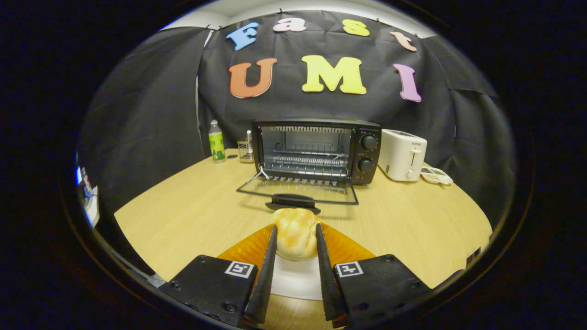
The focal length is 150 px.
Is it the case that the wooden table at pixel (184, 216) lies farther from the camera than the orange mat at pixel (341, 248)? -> yes
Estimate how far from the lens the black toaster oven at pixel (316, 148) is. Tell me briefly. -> Estimated at 23.0 inches.
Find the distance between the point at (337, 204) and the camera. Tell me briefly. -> Somewhere near 11.5 inches.
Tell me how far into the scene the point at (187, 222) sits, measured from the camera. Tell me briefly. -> Roughly 9.8 inches.
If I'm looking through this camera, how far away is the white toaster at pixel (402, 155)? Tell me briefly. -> Around 14.6 inches.
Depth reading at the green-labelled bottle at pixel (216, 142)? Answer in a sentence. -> The camera is 21.7 inches from the green-labelled bottle at pixel (216, 142).
